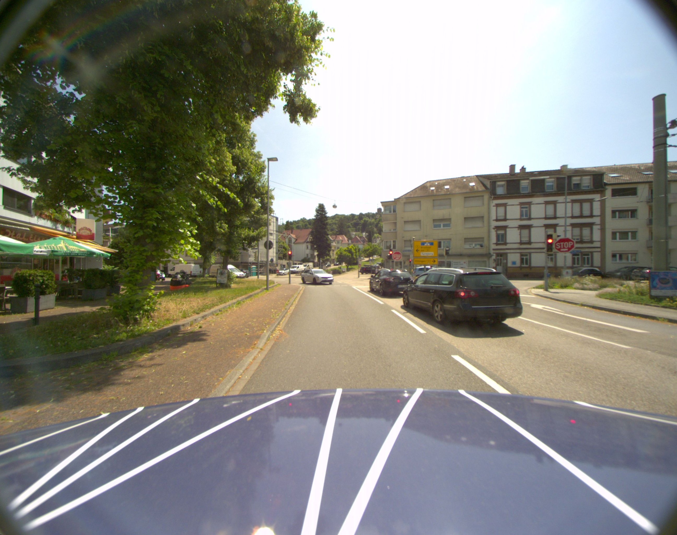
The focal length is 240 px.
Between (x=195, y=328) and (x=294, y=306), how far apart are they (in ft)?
15.7

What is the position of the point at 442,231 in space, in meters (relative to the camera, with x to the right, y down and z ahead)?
(15.12, -5.64, 35.12)

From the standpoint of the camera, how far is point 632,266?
30102 millimetres

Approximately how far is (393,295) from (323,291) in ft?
17.0

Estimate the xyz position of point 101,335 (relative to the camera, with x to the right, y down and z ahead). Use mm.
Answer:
(-4744, 1302, 4725)

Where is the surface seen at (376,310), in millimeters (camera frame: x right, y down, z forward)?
(1414, 1561, 9212)

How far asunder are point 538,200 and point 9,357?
4389 centimetres

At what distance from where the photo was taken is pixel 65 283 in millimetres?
11224

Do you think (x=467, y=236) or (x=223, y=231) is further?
(x=467, y=236)

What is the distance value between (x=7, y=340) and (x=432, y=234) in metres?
37.6

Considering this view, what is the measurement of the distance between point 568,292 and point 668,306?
6927 mm

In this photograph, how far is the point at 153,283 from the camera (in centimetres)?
2407

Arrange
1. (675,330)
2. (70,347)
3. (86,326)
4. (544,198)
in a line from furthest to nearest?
(544,198) > (675,330) > (86,326) > (70,347)

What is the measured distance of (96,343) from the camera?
4.50m

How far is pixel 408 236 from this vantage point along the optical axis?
3668 centimetres

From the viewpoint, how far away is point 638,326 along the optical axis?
6592 mm

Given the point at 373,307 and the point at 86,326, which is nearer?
the point at 86,326

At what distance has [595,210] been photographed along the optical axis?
1214 inches

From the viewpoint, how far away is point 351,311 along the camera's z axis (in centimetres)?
910

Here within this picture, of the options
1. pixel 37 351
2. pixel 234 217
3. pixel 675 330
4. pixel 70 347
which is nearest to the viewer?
pixel 37 351

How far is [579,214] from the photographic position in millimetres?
31293

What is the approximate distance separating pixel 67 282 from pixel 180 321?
37.5ft

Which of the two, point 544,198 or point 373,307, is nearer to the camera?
point 373,307
